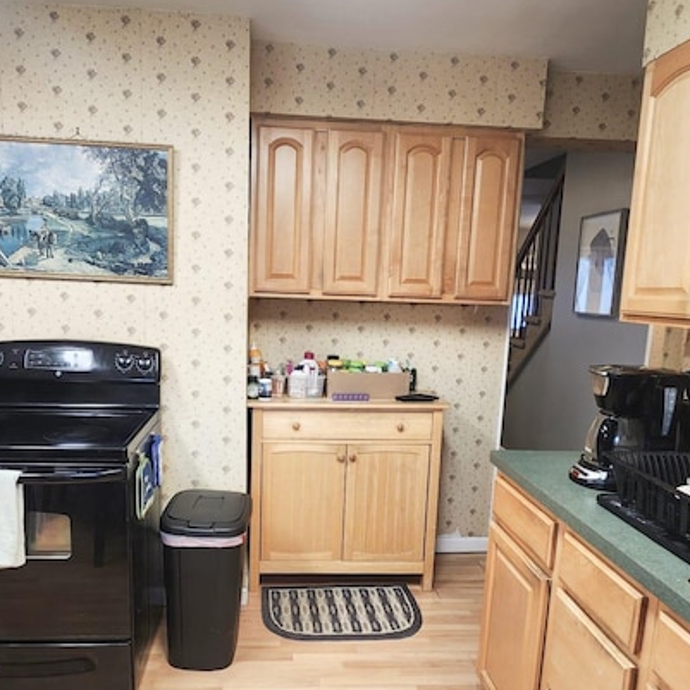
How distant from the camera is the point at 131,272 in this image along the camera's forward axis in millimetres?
2481

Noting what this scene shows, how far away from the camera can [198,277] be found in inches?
99.9

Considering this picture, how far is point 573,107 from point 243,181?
175 cm

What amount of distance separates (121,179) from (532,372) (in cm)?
336

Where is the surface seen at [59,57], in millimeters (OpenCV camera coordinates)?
(-1163, -1157, 2377)

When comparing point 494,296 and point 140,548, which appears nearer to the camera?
point 140,548

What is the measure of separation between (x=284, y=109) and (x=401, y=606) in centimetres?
237

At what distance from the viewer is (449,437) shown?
3.27 meters

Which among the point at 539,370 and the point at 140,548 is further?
the point at 539,370

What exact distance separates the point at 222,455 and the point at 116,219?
1.12 metres

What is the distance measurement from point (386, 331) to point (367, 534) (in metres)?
1.06

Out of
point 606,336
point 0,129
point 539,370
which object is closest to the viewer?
point 0,129

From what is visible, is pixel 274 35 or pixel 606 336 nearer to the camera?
pixel 274 35

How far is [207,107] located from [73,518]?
1.72 m

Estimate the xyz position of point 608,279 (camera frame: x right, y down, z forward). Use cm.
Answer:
(149, -36, 357)

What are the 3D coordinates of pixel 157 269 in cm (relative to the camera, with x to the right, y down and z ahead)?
(-81, -32, 250)

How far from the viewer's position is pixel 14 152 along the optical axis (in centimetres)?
237

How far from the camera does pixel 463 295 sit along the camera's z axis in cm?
293

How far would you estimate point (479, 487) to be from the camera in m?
3.31

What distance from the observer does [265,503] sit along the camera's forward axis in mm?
2651

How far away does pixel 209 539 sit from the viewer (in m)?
2.06

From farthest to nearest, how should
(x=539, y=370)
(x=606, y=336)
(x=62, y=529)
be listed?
(x=539, y=370)
(x=606, y=336)
(x=62, y=529)

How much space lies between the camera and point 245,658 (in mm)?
2185
